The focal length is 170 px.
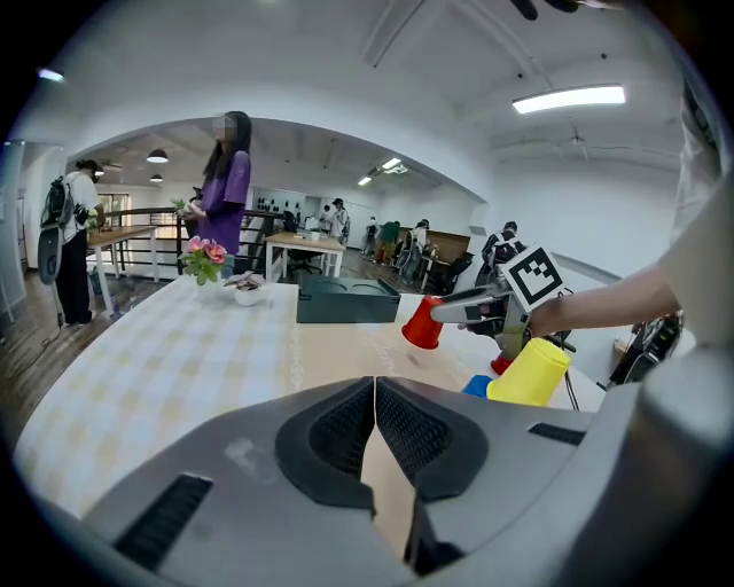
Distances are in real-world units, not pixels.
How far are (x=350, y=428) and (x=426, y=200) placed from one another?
15.984 feet

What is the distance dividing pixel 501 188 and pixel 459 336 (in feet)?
11.306

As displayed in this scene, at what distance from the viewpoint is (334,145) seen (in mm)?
3334

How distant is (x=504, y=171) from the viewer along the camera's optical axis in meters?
2.246

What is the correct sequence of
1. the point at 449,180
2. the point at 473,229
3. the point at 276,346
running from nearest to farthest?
the point at 276,346 < the point at 449,180 < the point at 473,229

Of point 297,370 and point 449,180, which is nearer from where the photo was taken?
point 297,370

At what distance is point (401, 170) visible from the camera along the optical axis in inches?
138.70

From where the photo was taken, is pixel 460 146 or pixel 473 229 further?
pixel 473 229

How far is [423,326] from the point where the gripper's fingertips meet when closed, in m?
0.179

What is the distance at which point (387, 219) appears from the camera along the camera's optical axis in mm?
4902

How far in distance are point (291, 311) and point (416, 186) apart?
5126 millimetres

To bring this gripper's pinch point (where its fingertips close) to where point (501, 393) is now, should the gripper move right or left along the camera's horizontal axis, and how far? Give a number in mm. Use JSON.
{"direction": "right", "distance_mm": 127}

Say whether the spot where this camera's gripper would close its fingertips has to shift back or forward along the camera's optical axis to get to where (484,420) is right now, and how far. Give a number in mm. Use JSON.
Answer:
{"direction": "back", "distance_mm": 62}

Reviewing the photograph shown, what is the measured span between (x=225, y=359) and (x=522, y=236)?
337.8cm

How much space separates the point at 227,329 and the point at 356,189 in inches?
217.40

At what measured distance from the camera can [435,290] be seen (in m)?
3.430

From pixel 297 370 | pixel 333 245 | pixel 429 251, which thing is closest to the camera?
pixel 297 370

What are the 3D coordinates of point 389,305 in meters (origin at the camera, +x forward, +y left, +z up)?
(0.421, -0.049, -0.029)

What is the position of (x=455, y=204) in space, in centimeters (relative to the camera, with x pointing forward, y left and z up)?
(326.4, -185.6, 192.5)

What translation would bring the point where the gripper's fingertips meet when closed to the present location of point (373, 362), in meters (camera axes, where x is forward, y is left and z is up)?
(0.181, 0.001, -0.068)

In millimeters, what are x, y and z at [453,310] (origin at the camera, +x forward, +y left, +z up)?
(232, -119, -23)

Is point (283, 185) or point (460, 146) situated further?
point (283, 185)

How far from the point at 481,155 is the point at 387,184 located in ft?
10.486

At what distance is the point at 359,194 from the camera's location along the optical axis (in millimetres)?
4827

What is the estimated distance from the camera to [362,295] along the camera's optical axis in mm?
383

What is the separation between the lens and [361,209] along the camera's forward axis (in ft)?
16.376

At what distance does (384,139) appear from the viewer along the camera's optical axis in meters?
1.704
